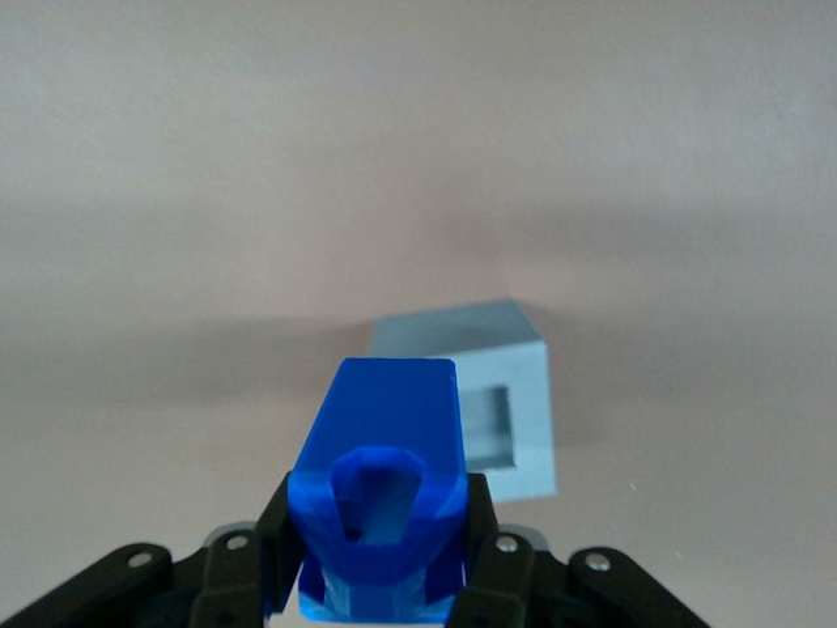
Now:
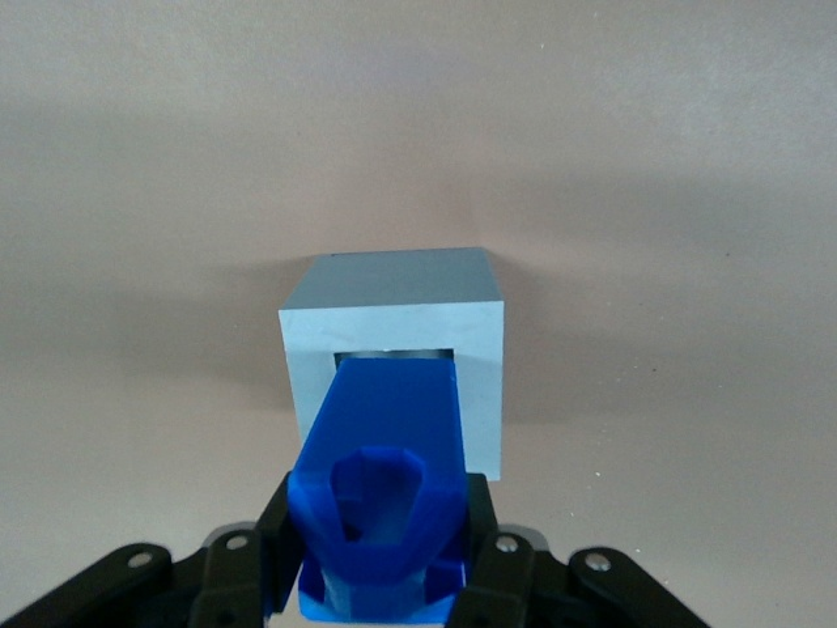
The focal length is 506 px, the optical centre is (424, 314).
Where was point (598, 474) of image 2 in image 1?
[632, 486]
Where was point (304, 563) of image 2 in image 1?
on the gripper
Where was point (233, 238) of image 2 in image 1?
[301, 310]
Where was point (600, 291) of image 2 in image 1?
[616, 324]
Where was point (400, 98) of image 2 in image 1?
[435, 184]
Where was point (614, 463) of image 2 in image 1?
[645, 475]
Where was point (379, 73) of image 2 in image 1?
[417, 166]
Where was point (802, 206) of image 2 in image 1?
[774, 237]
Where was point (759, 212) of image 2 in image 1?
[740, 246]
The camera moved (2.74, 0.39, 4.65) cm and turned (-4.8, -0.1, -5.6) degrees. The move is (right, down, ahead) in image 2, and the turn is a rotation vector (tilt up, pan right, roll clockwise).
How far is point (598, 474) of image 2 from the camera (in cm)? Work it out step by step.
In image 1: (632, 486)
Lens distortion: small
Without the rotation = (632, 486) rotated by (4.8, 0.1, 5.6) degrees = (612, 459)
Parallax in y = 459 - 474 = -15 px
Pixels from centre = 459 - 314 = 145 px
Depth = (focal length · move down - pixels from centre · move ahead) / parallax = (506 · 0.39 - 145 · 4.65) / (-15) = (197.34 - 674.25) / (-15) = -476.91 / (-15) = 31.8 cm
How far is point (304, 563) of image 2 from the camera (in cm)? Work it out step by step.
In image 1: it moves with the camera, so can't triangulate
Estimated depth ≈ 12.8 cm
